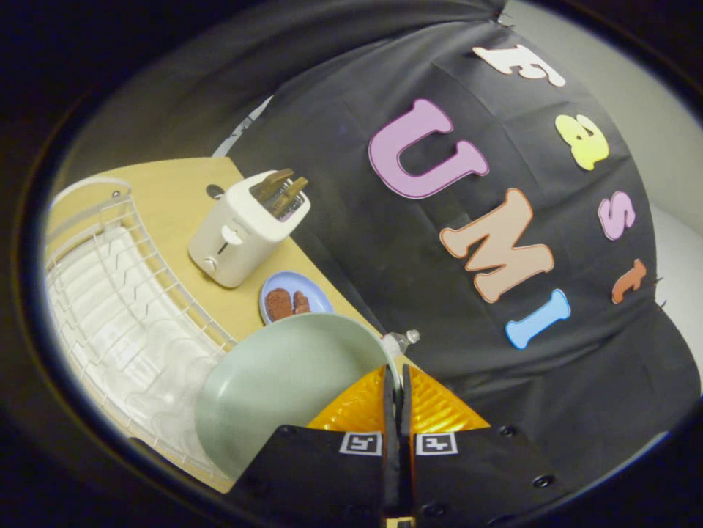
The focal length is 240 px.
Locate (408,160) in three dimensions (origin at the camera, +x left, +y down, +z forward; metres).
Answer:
(-0.148, -0.337, 0.610)

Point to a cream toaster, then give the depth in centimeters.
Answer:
(242, 231), 32.1 centimeters

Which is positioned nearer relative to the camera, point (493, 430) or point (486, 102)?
point (493, 430)

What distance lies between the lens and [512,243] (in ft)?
1.97

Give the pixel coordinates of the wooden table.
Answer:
(169,190)

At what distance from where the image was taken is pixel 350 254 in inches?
29.03

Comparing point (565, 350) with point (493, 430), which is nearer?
point (493, 430)

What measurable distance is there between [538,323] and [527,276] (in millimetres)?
225

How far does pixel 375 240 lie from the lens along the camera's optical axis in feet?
2.31

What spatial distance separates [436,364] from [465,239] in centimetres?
52.2

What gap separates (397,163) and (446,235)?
27.6cm

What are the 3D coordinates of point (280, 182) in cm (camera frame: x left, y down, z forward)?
(12.9, -16.1, 38.6)

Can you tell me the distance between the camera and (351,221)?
2.303 feet

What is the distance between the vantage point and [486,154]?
0.54m

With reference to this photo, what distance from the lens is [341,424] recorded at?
0.08m

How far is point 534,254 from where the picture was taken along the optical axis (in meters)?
0.59

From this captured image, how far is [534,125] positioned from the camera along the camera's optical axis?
461 mm

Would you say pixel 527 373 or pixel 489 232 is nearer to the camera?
pixel 489 232

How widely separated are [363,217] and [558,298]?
74.6cm
